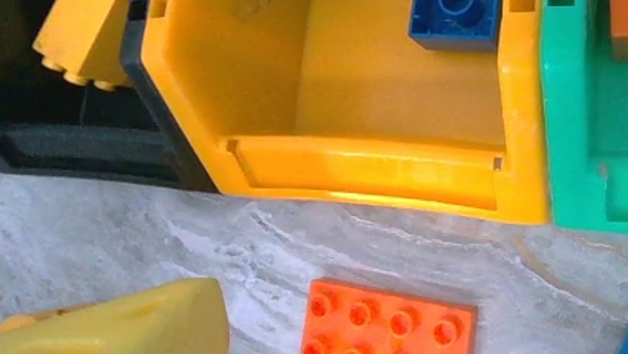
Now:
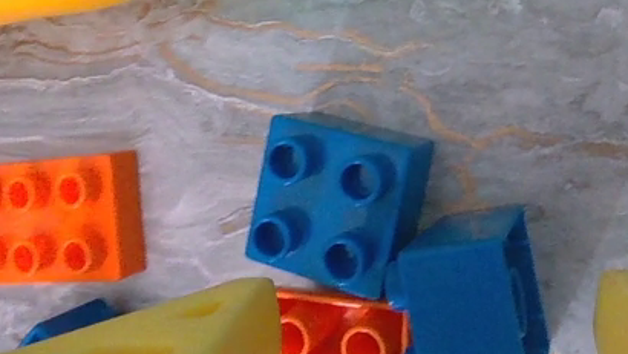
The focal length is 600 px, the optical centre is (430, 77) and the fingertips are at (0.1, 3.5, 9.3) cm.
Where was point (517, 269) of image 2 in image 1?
out of view
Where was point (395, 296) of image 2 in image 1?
out of view
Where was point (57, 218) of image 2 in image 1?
[427, 348]
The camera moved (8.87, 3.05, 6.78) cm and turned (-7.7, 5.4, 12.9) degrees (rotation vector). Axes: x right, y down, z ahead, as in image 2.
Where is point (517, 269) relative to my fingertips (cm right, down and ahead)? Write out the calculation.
Same point in image 1: out of view, so can't triangulate
Depth by eye ≈ 11.0 cm
Right of the camera = (x − centre x) × depth / focal length = (517 − 430) × 11.0 / 600 = 1.6 cm
Down from the camera = (y − centre y) × depth / focal length = (269 − 77) × 11.0 / 600 = 3.5 cm
From the fingertips = (right, down, depth) − fingertips = (1.6, 3.5, 11.0) − (0.1, 3.5, 9.3) = (1.5, 0.0, 1.7) cm
Between the fingers? no
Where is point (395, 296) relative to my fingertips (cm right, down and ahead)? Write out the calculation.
Same point in image 1: out of view, so can't triangulate
Depth by eye ≈ 10.8 cm
Right of the camera = (x − centre x) × depth / focal length = (395 − 430) × 10.8 / 600 = -0.6 cm
Down from the camera = (y − centre y) × depth / focal length = (296 − 77) × 10.8 / 600 = 3.9 cm
From the fingertips = (right, down, depth) − fingertips = (-0.6, 3.9, 10.8) − (0.1, 3.5, 9.3) = (-0.7, 0.4, 1.5) cm
Between the fingers? maybe
